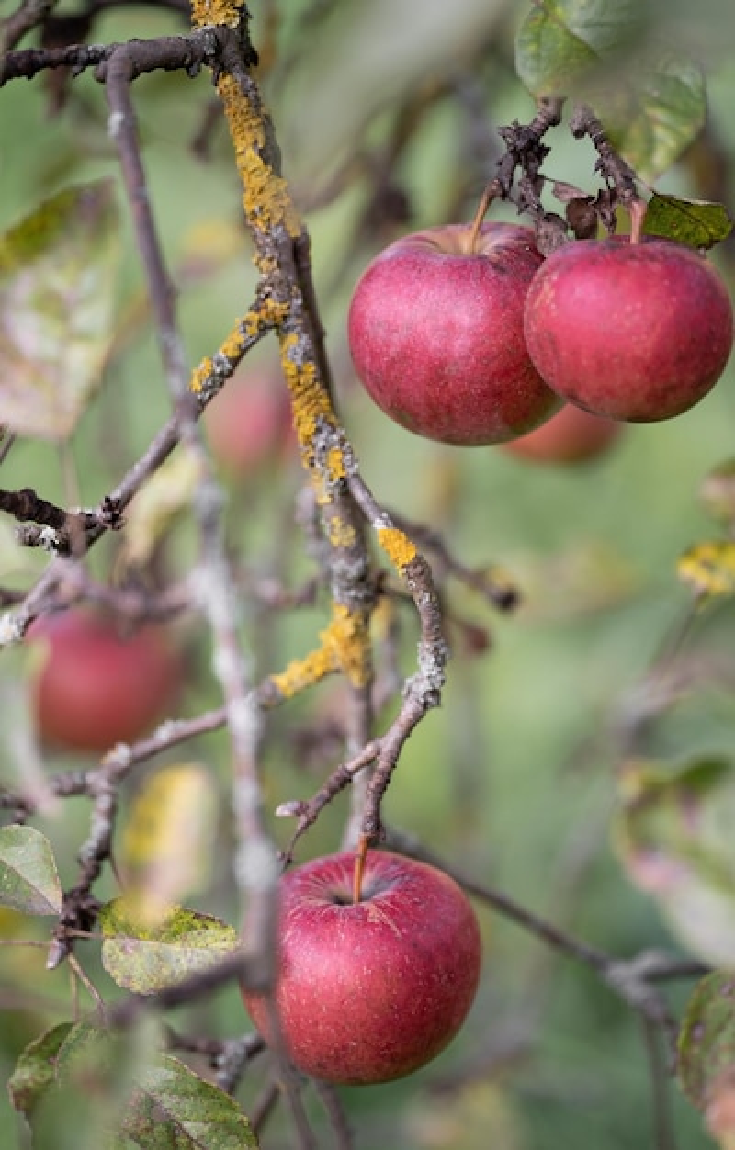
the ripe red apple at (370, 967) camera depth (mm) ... 565
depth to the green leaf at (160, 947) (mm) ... 592
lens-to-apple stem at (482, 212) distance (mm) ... 588
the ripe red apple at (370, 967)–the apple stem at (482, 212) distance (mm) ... 222
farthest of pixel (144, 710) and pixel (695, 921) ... pixel (144, 710)
